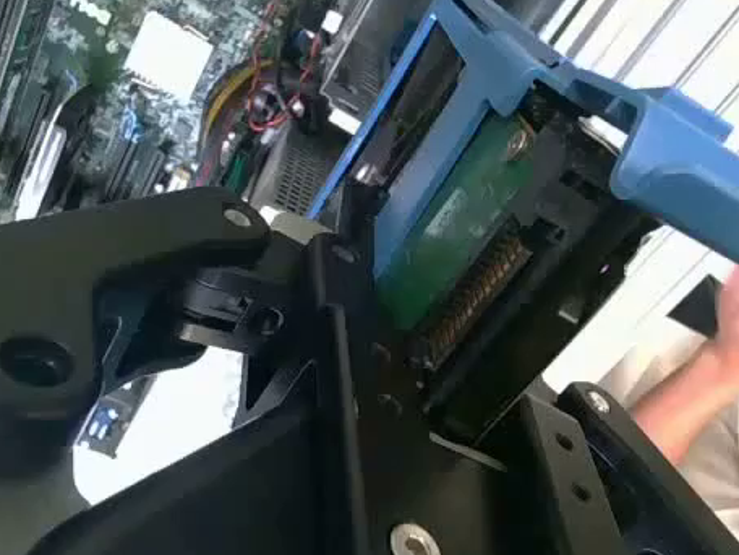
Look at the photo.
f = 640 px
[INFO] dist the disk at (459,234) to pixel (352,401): 1.5 in
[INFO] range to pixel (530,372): 3.9 in
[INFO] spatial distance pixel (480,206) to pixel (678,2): 15.8 in
